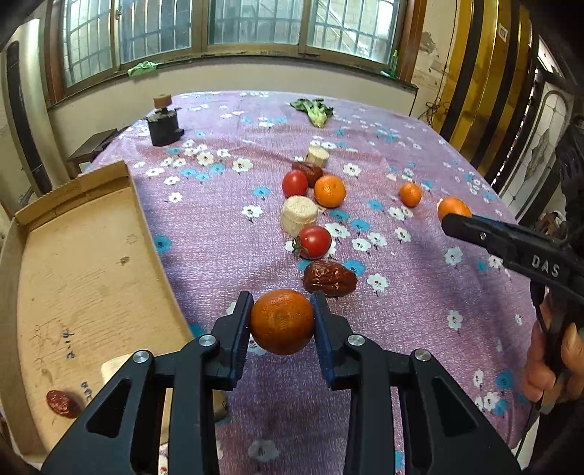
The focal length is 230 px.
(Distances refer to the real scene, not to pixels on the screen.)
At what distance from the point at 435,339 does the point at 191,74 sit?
1.508 meters

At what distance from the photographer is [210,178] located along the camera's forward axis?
277 mm

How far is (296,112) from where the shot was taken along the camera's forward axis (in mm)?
486

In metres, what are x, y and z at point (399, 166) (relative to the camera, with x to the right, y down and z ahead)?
(0.215, -0.132, 0.353)

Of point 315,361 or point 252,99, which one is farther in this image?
point 252,99

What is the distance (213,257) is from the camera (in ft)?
0.648

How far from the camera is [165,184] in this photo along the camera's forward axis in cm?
26.4

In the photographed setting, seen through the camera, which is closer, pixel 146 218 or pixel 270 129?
pixel 146 218

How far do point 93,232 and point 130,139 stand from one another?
26.3 centimetres

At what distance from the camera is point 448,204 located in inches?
5.79

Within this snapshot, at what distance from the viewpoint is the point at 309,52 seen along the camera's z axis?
1007mm

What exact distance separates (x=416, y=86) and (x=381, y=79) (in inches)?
10.36

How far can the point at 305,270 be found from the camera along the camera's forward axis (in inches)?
7.04

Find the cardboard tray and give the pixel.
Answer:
(84, 256)

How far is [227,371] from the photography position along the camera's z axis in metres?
0.068

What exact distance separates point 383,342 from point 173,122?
43.1 cm

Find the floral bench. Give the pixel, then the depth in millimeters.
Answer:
(420, 292), 187 millimeters

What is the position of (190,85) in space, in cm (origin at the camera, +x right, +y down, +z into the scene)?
(-54.5, -92.5, 104.1)
